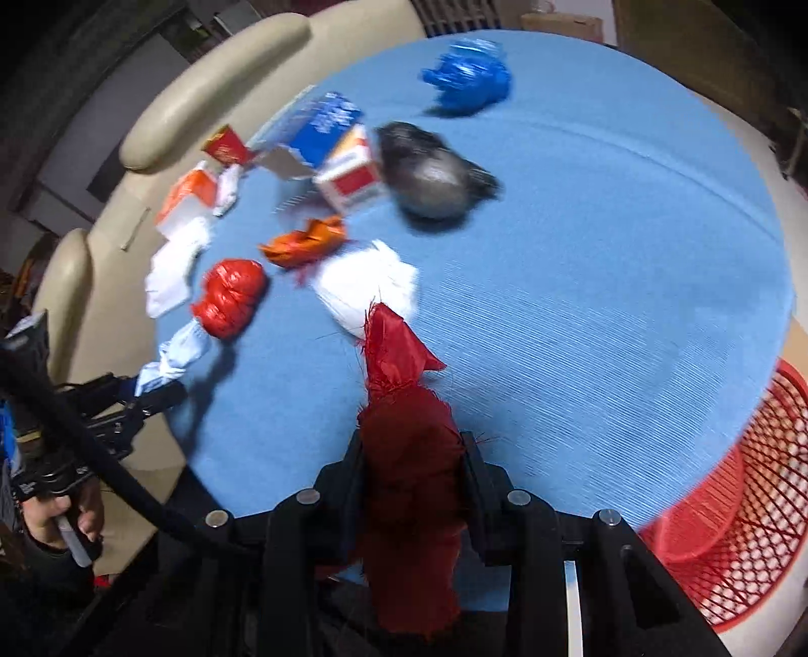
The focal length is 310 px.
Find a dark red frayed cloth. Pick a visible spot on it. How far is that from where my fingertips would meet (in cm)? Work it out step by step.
Where the fingertips would meet: pixel (410, 441), depth ≈ 12.9 cm
Dark red frayed cloth: pixel (410, 436), depth ≈ 9.7 cm
Ahead = object depth - fingertip depth = 9.7 - 12.9 = -3.2 cm
Right of the fingertips ≈ 0.0 cm
Down from the fingertips ≈ -1.1 cm
Total distance = sqrt(ahead^2 + right^2 + down^2) = sqrt((-3.2)^2 + 0.0^2 + (-1.1)^2) = 3.4 cm
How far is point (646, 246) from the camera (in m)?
0.12
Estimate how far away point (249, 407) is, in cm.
18.8
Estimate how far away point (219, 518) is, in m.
0.06
